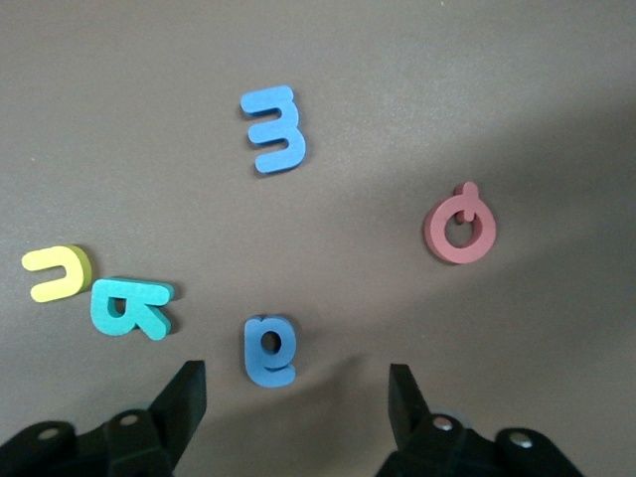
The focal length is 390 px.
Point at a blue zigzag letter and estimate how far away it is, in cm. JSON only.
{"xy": [265, 101], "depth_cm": 17.2}
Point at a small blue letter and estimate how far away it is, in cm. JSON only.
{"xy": [270, 370], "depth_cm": 18.1}
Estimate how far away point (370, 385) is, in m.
0.191
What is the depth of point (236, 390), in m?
0.186
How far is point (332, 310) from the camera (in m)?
0.187
